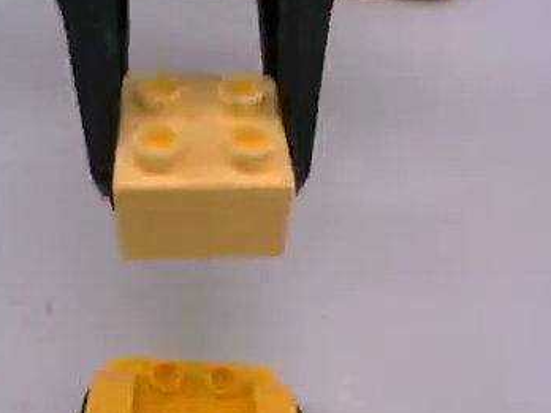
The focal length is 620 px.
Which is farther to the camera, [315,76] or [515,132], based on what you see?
[515,132]

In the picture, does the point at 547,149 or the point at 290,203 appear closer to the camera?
the point at 290,203

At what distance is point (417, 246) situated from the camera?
263 mm

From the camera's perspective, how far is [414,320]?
23.4cm

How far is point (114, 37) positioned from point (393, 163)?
20.6 cm

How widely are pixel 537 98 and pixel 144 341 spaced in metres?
0.279

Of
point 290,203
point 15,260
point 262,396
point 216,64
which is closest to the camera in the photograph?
point 290,203

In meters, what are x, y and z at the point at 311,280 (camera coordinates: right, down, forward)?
(0.014, 0.029, 0.238)

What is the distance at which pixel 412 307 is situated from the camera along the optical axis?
0.239 m

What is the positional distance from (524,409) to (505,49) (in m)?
0.264

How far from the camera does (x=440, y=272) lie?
0.255 meters

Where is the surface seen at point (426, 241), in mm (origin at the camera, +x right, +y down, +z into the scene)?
(64, 15, 266)

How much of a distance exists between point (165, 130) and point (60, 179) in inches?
6.04

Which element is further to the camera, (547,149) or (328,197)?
(547,149)

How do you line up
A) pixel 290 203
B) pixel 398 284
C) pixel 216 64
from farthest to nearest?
pixel 216 64
pixel 398 284
pixel 290 203

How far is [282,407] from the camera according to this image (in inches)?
6.40

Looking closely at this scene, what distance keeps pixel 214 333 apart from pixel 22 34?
201 millimetres

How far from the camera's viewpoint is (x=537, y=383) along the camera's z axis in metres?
0.224

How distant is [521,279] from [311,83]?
17.9cm

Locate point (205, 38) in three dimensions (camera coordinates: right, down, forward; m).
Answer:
(-0.039, -0.092, 0.347)

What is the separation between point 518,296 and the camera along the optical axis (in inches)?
9.99

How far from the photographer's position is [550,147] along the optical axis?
1.101 feet

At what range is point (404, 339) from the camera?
0.227m
